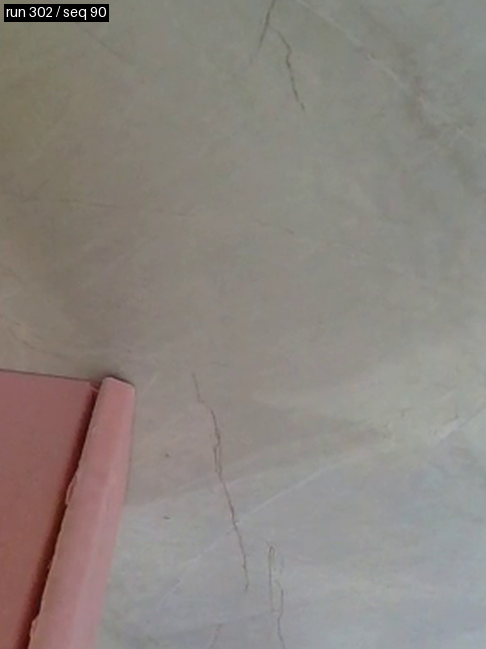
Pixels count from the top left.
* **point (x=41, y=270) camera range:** 4.1 inches
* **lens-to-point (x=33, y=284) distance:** 4.2 inches
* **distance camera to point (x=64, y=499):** 3.8 inches
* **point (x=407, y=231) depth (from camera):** 3.9 inches
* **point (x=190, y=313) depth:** 4.3 inches
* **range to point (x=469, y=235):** 3.9 inches
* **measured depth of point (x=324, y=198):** 3.8 inches
